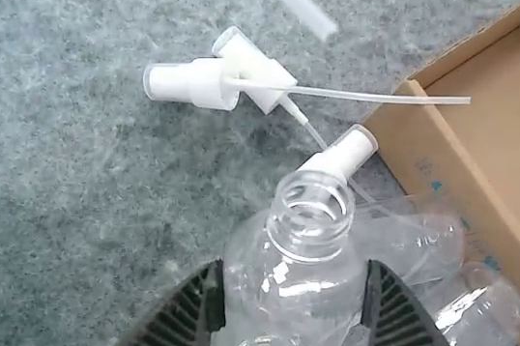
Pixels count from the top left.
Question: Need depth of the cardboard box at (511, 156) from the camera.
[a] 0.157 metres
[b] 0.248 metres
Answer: [b] 0.248 metres

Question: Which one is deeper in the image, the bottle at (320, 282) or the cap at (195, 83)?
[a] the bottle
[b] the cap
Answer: [b] the cap

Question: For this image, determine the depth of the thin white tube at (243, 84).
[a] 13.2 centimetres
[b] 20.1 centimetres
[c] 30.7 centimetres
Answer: [b] 20.1 centimetres

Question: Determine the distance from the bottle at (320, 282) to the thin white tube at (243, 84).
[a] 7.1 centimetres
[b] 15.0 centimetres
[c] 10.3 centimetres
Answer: [c] 10.3 centimetres

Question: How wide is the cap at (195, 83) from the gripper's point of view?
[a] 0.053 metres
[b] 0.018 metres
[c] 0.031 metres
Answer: [b] 0.018 metres

